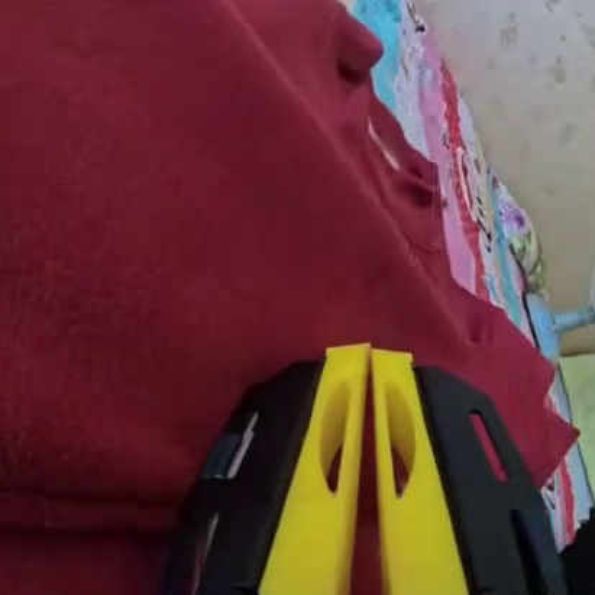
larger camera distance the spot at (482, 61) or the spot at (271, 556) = the spot at (482, 61)
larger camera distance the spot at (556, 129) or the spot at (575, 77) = the spot at (556, 129)
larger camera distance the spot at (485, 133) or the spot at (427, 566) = the spot at (485, 133)
